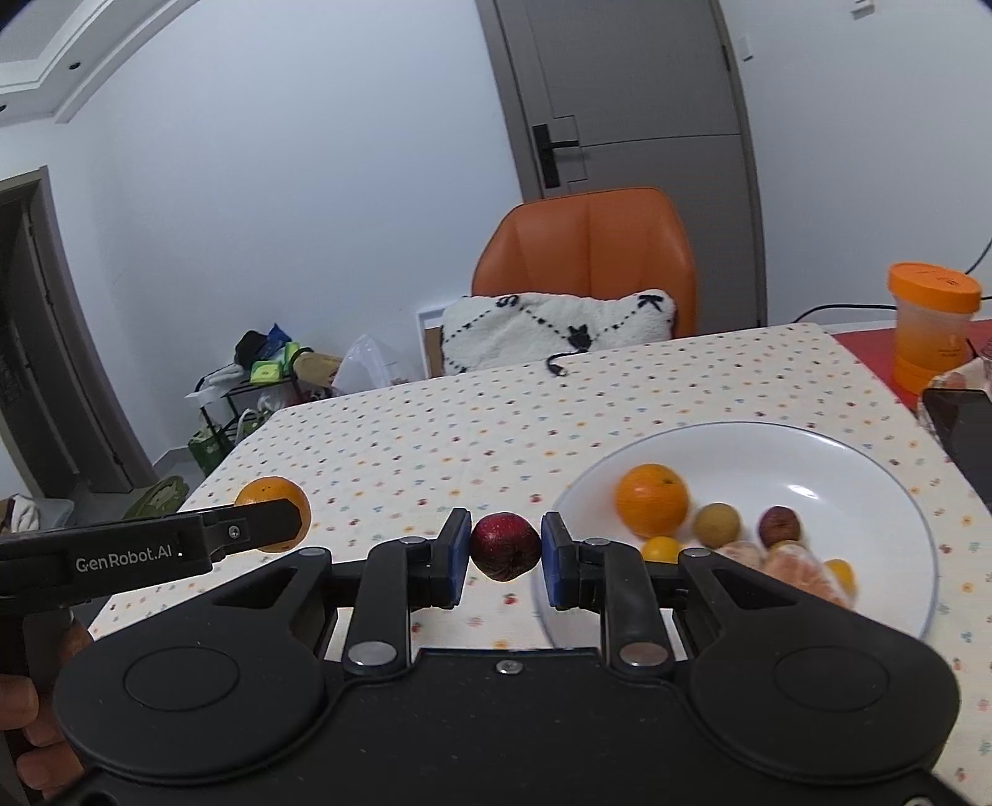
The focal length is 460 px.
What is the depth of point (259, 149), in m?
1.49
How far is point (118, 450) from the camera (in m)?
2.04
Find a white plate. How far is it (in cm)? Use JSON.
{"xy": [868, 472], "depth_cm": 20.4}
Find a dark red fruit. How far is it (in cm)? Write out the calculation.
Location: (504, 546)
Edges: (486, 516), (521, 574)
Size in the image = sqrt((521 - 486)^2 + (574 - 516)^2) = 68 px
True size: about 1.9 cm
Depth = focal length * true size / size in the image = 460 * 1.9 / 68 = 12.9 cm
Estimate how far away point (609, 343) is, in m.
0.80
